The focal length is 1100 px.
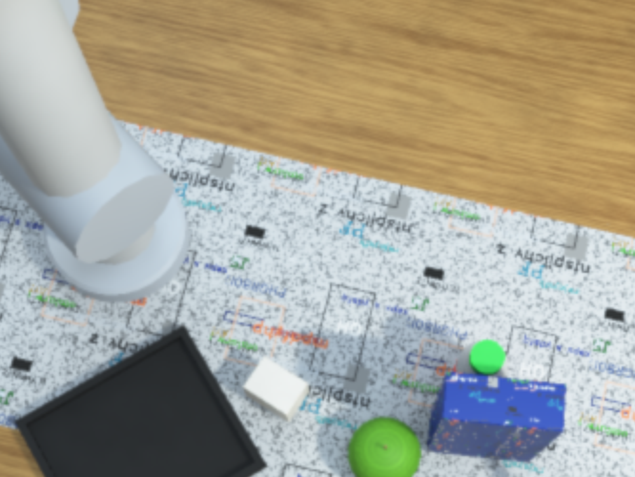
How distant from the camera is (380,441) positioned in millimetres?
966

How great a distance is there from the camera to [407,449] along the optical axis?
3.173 feet

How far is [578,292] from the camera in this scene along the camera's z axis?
42.20 inches

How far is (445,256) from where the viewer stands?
1.09m

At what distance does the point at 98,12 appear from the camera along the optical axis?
1.19 m

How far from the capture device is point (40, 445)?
1.03 m

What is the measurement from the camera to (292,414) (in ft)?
3.38

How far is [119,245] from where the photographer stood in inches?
37.96
